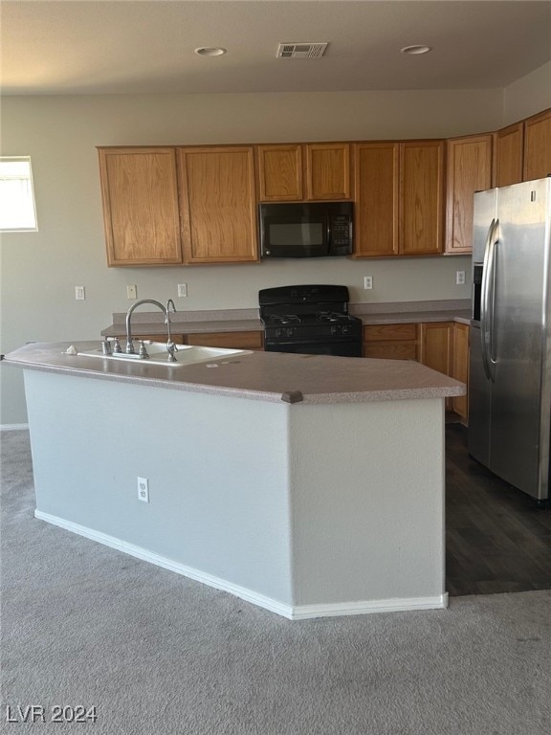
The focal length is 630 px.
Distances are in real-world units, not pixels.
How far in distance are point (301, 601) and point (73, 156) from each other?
13.3 feet

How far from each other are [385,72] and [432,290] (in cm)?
177

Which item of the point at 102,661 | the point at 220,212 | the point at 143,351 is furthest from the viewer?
the point at 220,212

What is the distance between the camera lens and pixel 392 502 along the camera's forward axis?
7.76 ft

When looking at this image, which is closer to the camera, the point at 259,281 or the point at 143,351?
the point at 143,351

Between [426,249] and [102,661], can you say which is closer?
[102,661]

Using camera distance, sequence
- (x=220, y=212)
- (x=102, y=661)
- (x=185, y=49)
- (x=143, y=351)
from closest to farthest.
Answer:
(x=102, y=661) → (x=143, y=351) → (x=185, y=49) → (x=220, y=212)

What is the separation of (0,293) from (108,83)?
188cm

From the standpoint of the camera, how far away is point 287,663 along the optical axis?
2107mm

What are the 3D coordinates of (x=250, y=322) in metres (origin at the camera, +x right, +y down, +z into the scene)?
(-0.20, -0.36, 5.02)

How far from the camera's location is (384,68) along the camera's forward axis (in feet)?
14.6

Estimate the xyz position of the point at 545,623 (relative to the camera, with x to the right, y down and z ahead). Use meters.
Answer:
(0.98, 0.93, 2.29)

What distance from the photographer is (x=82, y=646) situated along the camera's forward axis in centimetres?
225

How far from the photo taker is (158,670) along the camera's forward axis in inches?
82.6

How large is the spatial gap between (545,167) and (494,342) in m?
1.21

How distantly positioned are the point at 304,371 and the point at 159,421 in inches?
26.2

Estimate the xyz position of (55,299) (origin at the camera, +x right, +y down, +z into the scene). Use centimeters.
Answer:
(-181, -56, 519)

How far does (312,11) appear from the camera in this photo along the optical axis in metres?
3.35

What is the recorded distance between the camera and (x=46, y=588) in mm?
2672

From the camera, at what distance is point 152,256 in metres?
4.85

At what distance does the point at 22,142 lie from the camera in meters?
4.97

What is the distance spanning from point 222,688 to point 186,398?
3.57 ft

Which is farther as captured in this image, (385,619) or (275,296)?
(275,296)
